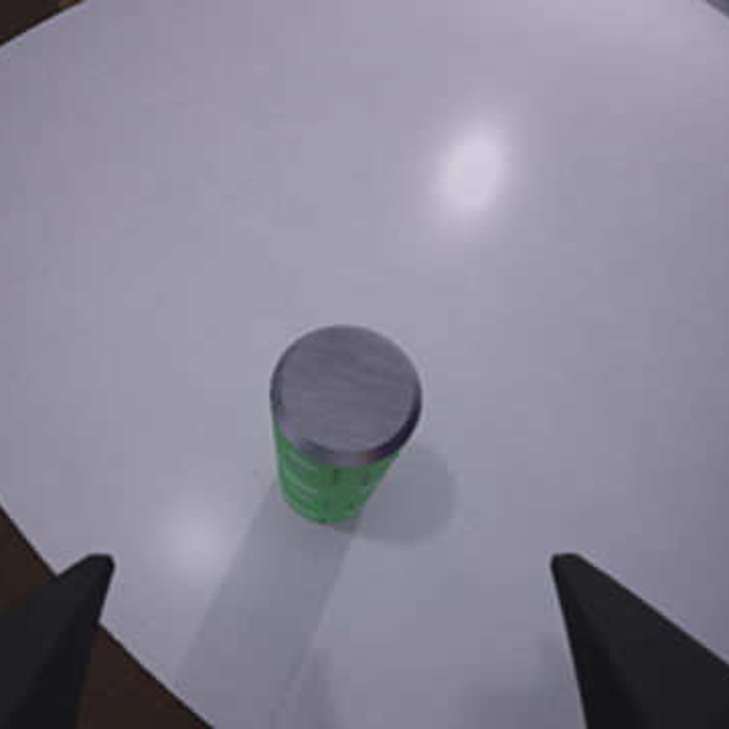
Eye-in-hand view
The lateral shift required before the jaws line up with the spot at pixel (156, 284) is 0.131 m left.
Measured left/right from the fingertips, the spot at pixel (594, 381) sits 0.172 m right.
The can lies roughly 0.080 m from the fingertips.
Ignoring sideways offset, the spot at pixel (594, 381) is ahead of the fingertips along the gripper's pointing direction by 0.235 m.
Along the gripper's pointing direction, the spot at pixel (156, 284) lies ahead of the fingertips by 0.261 m.
